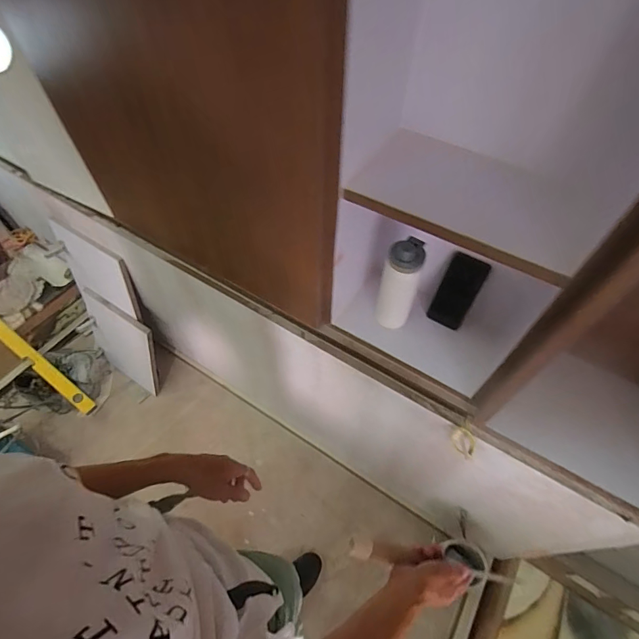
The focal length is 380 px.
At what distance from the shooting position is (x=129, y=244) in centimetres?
106.2

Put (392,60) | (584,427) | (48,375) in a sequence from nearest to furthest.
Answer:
(392,60)
(584,427)
(48,375)

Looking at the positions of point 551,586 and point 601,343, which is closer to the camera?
point 601,343

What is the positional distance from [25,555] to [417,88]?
2.410 ft

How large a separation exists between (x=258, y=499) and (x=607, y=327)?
113.8 centimetres

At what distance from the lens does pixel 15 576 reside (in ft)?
0.638

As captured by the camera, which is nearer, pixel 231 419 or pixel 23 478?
pixel 23 478

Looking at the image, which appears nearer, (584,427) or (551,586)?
(584,427)

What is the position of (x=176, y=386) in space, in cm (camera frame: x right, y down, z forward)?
(-57.2, 26.7, 150.9)

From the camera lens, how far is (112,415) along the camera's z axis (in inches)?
57.22

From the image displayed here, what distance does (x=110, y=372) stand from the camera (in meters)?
1.560

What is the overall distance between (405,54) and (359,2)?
0.445 feet

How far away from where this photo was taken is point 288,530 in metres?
1.256

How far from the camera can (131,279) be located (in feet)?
3.897

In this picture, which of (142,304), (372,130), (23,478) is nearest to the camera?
(23,478)

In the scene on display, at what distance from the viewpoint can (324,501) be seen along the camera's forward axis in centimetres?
127.4

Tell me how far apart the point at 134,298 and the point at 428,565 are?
118.0 centimetres

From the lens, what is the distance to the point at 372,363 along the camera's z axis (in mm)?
815

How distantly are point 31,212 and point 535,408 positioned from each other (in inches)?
79.78

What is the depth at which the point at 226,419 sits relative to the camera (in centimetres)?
143.8

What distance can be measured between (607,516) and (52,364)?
1.729 meters

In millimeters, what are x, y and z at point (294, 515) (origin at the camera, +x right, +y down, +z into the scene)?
(-83, 662, 1272)

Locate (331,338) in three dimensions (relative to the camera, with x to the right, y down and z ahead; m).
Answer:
(0.026, 0.042, 0.837)
